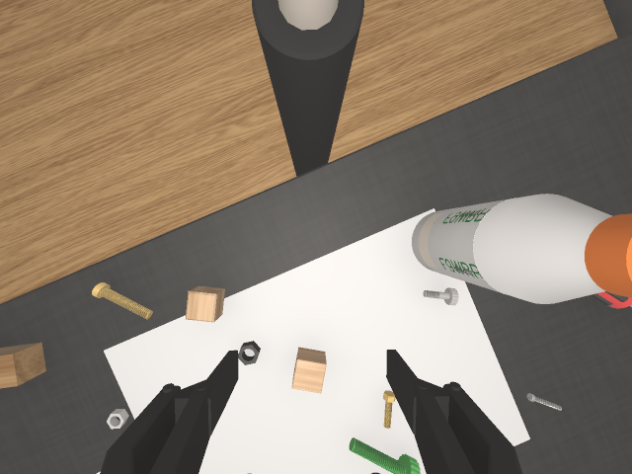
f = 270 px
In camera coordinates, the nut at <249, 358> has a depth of 23 centimeters.
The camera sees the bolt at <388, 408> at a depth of 23 centimeters.
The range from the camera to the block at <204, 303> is 21 centimeters.
